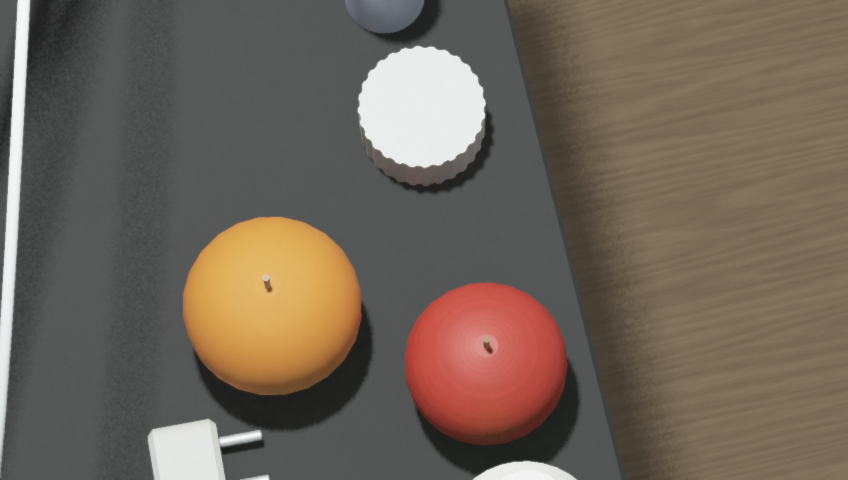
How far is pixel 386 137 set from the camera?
1356mm

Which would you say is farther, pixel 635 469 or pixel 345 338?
pixel 635 469

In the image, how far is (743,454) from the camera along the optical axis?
206.9 cm

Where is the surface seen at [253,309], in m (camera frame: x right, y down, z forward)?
(-0.067, 0.027, 1.296)

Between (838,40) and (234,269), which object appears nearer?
(234,269)

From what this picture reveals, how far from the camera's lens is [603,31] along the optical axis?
2.147 meters

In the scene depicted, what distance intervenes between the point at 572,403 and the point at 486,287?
0.071 m

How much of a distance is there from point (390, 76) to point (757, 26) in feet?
2.693

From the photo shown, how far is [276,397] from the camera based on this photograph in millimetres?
1353

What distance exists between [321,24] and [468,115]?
0.276 feet

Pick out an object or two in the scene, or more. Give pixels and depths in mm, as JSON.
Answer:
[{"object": "cap", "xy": [422, 115], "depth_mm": 1358}]

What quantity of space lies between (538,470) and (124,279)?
0.813 ft

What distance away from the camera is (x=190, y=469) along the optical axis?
4.370 feet

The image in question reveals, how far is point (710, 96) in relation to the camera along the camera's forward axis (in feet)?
7.002

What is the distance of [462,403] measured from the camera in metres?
1.298

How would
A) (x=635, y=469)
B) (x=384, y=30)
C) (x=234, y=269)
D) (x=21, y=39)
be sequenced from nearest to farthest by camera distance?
(x=21, y=39), (x=234, y=269), (x=384, y=30), (x=635, y=469)

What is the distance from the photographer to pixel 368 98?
4.463 ft

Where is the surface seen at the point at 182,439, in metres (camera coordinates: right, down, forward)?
(-0.098, 0.081, 1.335)
